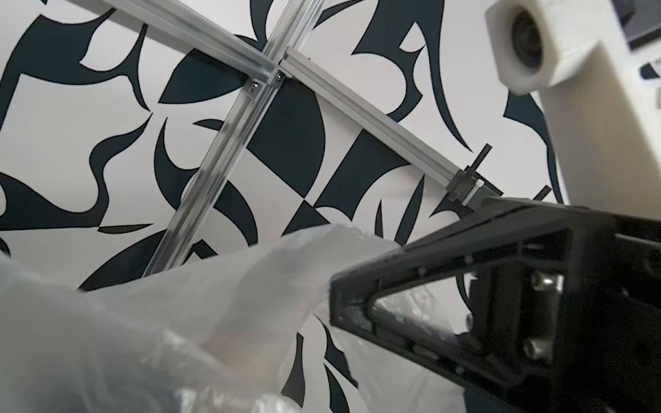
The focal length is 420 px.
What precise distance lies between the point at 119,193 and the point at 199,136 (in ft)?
0.47

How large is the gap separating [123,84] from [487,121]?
1.442 feet

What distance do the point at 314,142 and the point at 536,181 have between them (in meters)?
0.30

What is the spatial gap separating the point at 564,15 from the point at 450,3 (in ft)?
1.58

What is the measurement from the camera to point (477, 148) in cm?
55.4

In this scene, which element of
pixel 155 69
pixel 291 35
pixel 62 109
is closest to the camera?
pixel 62 109

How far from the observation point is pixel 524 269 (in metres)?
0.14

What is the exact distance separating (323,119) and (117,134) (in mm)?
284

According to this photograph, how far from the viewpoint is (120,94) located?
1.523 ft

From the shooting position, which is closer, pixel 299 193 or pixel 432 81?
pixel 432 81

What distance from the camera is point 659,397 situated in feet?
0.37

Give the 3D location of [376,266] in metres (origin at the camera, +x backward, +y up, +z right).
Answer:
(-0.137, -0.019, 0.015)

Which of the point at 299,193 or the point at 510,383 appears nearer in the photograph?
the point at 510,383

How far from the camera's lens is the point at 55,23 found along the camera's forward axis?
0.36 m

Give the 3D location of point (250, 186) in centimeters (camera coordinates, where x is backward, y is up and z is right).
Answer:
(-67.1, 2.9, -13.1)

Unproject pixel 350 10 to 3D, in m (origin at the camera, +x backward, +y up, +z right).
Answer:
(-0.607, 0.256, 0.026)

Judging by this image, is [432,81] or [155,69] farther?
[432,81]

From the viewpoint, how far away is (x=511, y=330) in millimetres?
139

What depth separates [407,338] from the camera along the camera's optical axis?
0.14m

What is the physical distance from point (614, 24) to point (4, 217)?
1.724 ft

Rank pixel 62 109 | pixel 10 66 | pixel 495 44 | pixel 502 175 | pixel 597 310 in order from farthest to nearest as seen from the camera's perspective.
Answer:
1. pixel 502 175
2. pixel 62 109
3. pixel 10 66
4. pixel 495 44
5. pixel 597 310

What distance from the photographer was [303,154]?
639 mm

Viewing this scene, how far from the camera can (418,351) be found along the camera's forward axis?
0.14 meters
